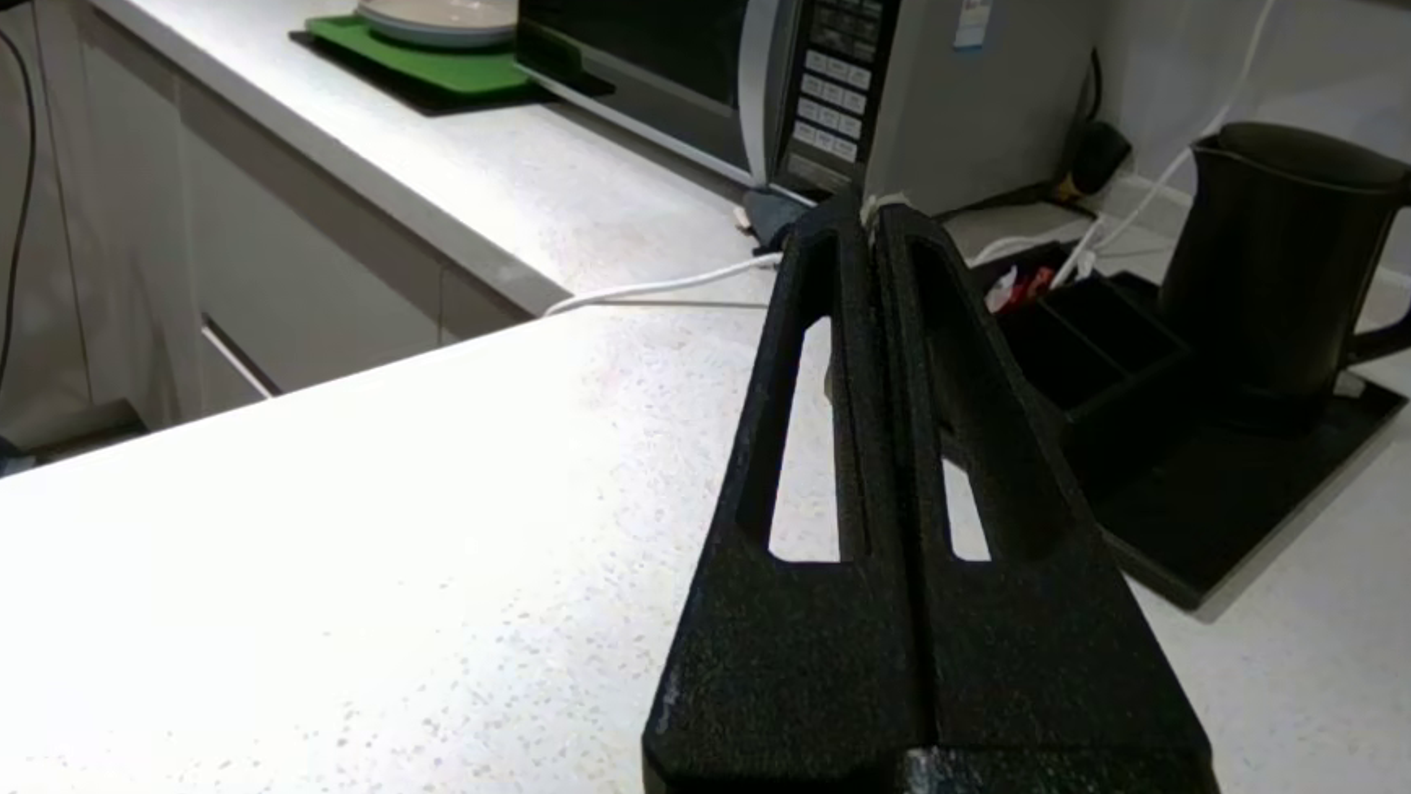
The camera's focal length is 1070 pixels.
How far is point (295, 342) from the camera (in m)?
1.206
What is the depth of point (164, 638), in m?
0.436
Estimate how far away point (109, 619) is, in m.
0.441
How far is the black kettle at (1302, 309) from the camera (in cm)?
71.9
